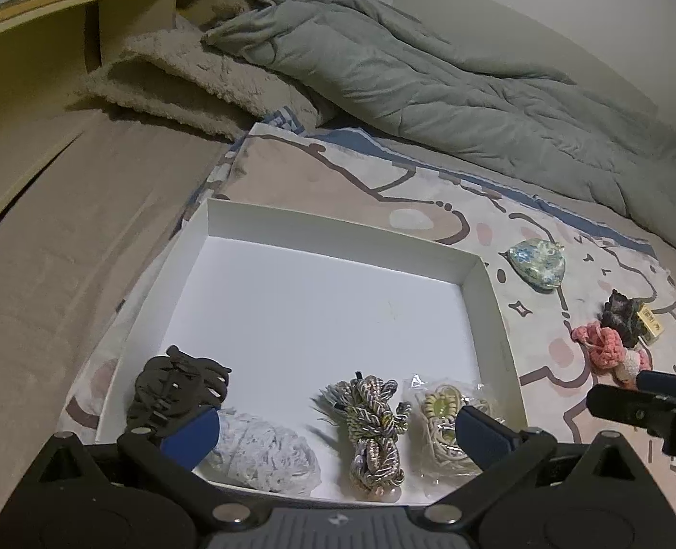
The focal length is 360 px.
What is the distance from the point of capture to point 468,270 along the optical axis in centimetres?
39.5

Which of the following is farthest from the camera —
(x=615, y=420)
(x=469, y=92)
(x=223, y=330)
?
(x=469, y=92)

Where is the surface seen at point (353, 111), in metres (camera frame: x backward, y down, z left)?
(-0.655, -0.324, -0.029)

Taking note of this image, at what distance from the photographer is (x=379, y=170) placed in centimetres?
53.6

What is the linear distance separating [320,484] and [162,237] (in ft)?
1.05

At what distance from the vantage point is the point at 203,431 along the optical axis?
113 mm

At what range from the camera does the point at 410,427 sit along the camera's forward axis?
0.26 metres

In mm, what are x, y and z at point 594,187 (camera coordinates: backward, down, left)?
(-722, -247, -643)

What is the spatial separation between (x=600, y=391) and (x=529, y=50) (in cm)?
121.7

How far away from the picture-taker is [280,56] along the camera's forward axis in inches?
21.47

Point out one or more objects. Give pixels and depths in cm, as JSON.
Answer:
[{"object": "white shallow box", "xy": [492, 305], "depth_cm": 34.0}, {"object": "pink crochet toy", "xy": [609, 350], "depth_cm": 33.2}, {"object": "floral pouch", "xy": [537, 261], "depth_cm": 43.8}]

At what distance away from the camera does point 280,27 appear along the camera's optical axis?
1.659 ft

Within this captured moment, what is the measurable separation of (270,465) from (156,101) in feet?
2.09

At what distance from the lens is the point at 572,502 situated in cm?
4.9

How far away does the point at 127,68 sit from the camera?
523mm

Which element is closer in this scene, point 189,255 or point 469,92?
point 189,255

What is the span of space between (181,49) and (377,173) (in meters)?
0.41

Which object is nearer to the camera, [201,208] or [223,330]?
[223,330]
